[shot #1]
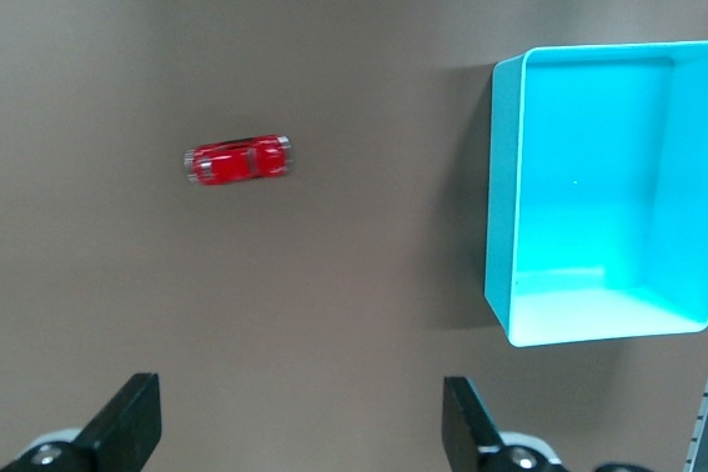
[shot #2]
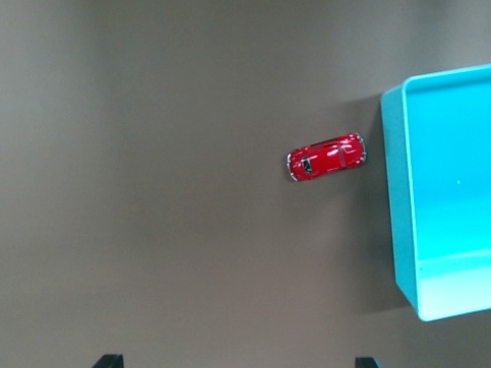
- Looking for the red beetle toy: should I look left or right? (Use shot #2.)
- Right
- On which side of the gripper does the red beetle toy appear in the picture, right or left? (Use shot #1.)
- Left
